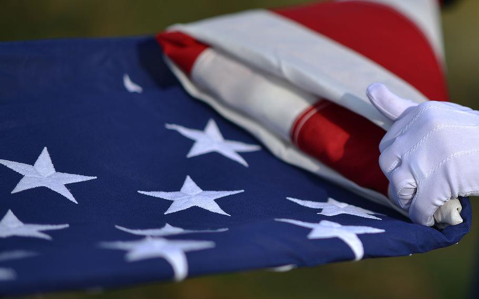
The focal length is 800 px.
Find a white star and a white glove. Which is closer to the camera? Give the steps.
White star: pixel (161, 251), depth ≈ 55.5 cm
White glove: pixel (428, 155), depth ≈ 65.5 cm
Compare the depths: 55.5 < 65.5
Answer: white star
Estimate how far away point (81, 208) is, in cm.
65.5
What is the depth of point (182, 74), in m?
0.91
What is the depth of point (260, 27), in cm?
89.6
